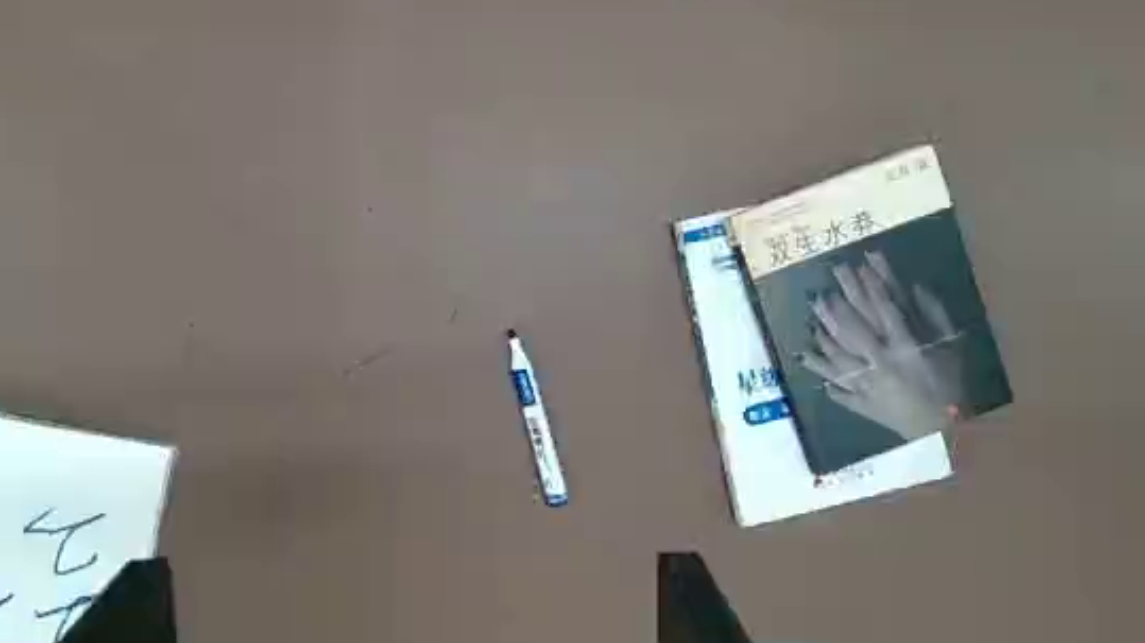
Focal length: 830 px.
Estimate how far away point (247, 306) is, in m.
0.607
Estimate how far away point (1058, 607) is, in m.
0.650
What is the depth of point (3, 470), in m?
0.584
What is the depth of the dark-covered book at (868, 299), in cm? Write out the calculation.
Actual span ~ 20.7 cm
Edges: (830, 180), (914, 438)
Span in pixels = sqrt((914 - 830)**2 + (438 - 180)**2) = 271 px
Distance from the camera = focal length * actual span / span in pixels = 830 * 20.7 / 271 = 63.4 cm
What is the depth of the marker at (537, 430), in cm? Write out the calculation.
Actual span ~ 13.5 cm
Edges: (510, 332), (558, 506)
Span in pixels = sqrt((558 - 510)**2 + (506 - 332)**2) = 180 px
Distance from the camera = focal length * actual span / span in pixels = 830 * 13.5 / 180 = 62.2 cm
